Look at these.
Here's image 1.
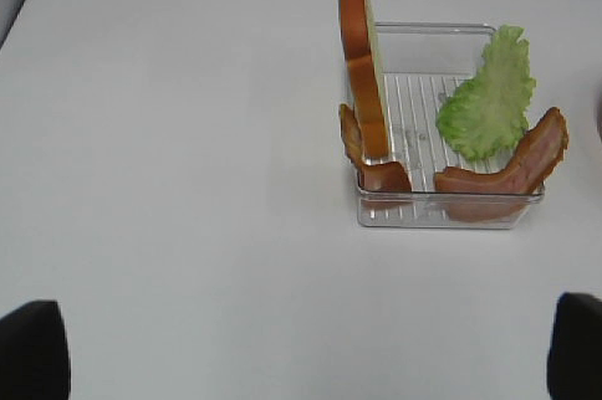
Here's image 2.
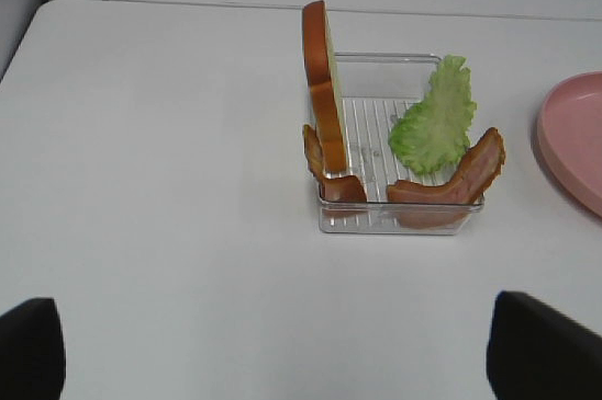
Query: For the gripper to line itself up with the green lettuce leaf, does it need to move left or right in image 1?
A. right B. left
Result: A. right
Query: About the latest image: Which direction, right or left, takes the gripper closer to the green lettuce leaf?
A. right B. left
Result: A. right
